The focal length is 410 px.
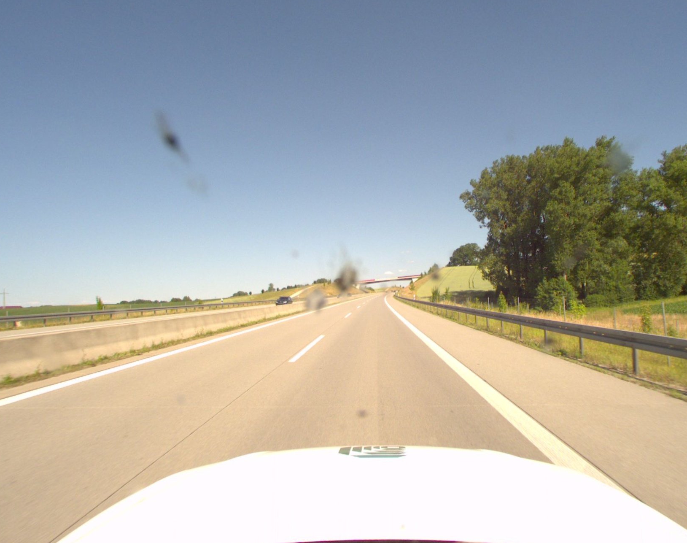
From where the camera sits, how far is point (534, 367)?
7.96 m

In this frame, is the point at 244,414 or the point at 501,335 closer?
the point at 244,414

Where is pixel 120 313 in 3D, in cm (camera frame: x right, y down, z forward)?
(-1679, 325, 3198)

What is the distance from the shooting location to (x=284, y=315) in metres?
29.2

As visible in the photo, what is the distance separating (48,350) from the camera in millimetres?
8710

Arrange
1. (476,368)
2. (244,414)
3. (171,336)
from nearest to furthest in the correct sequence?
(244,414) < (476,368) < (171,336)

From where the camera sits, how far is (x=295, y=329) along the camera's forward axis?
18.1 m

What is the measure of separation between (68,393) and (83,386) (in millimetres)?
415

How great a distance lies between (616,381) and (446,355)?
382 cm

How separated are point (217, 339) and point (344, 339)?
14.5ft

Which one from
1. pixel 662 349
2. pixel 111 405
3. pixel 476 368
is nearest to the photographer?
pixel 111 405

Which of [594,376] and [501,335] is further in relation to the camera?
[501,335]

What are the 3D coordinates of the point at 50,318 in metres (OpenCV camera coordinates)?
(-17.34, 2.83, 25.33)

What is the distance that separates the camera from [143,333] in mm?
12229

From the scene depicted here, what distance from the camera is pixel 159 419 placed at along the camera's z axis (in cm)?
514

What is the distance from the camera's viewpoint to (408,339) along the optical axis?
44.5 feet

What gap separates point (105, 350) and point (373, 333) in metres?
8.88

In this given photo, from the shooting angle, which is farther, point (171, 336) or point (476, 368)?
point (171, 336)

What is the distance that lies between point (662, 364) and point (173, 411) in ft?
34.3

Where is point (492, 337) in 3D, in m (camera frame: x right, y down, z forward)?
(5.13, 2.24, 13.67)

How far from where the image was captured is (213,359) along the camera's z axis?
32.9ft

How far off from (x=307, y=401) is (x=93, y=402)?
3.22 metres

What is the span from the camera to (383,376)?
7478mm
